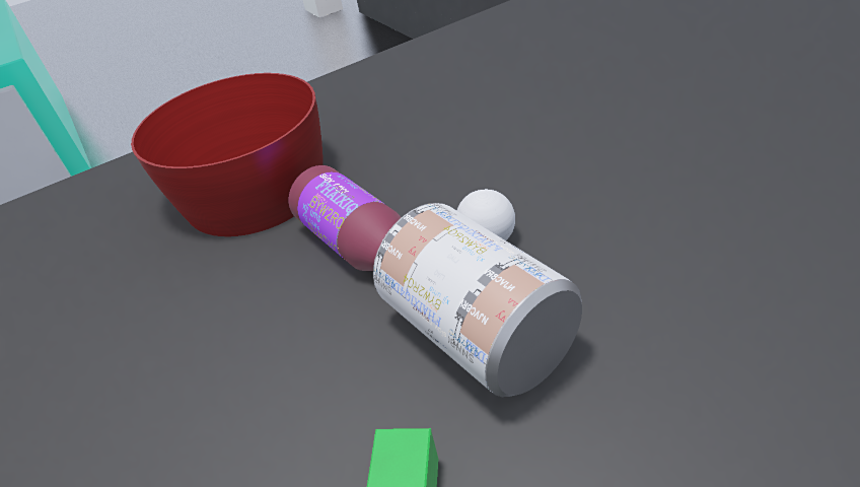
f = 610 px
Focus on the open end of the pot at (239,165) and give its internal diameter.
14.7 centimetres
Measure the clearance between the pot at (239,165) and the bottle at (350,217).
1.3 centimetres
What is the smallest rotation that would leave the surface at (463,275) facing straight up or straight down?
23°
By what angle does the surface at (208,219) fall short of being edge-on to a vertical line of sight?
12°
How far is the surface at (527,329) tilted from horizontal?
90°
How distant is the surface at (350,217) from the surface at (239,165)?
9.8 centimetres
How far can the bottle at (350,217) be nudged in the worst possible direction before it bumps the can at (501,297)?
0.7 centimetres
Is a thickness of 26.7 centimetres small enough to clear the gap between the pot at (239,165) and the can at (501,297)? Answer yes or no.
no
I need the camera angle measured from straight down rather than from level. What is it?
50°
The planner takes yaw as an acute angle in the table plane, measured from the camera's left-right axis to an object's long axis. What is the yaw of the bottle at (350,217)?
51°
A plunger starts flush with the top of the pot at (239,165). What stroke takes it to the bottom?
7.4 centimetres
